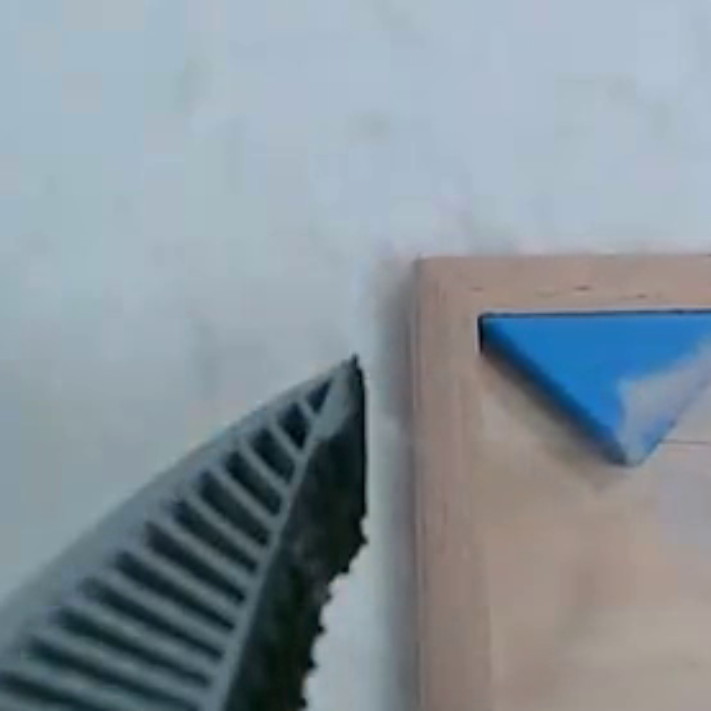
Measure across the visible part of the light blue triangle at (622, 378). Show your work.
Real span ~ 2.3 cm
Edges: (622, 314), (622, 460)
Span in the image = 460 - 314 = 146 px
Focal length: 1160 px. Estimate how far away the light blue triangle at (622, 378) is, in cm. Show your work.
Distance from the camera = focal length * real span / span in the image = 1160 * 2.3 / 146 = 18.3 cm
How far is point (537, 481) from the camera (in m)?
0.185
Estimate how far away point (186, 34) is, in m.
0.202
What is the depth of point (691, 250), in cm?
20.0
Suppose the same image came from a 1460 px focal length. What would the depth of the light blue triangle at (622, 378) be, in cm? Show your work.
Distance from the camera = focal length * real span / span in the image = 1460 * 2.3 / 146 = 23.0 cm
